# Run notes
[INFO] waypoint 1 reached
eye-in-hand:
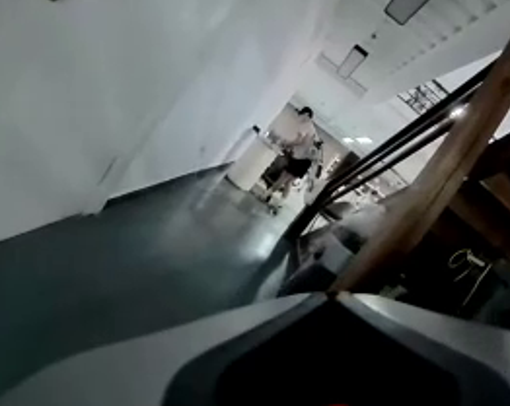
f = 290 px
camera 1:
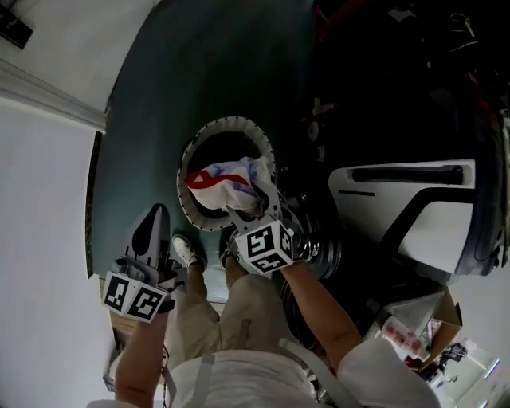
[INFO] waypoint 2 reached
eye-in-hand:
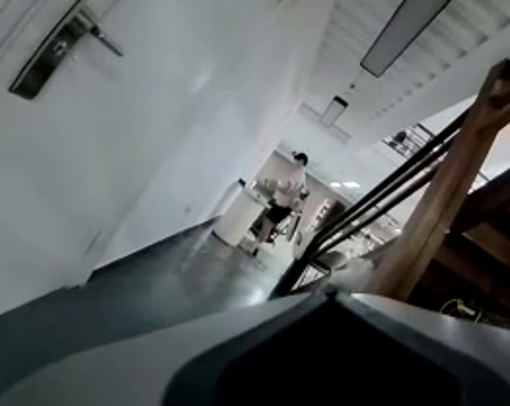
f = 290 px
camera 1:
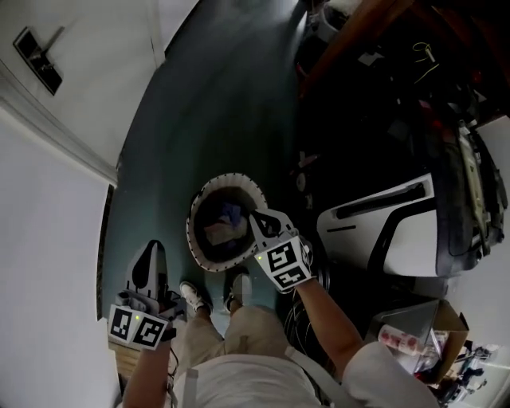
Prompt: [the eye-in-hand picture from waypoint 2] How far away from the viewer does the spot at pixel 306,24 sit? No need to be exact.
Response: 6 feet

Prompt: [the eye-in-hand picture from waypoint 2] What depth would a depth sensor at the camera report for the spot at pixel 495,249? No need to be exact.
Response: 4 feet

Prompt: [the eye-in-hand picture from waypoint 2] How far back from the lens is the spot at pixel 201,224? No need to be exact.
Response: 13 feet

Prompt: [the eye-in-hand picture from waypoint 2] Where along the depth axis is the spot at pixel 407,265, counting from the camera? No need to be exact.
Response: 4 feet

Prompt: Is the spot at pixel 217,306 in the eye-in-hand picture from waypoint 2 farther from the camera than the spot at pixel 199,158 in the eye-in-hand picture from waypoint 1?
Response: no

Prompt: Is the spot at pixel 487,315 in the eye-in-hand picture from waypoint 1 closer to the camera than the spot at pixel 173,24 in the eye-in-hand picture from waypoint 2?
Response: yes

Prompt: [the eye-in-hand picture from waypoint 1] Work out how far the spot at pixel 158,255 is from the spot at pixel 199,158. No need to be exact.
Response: 4 feet

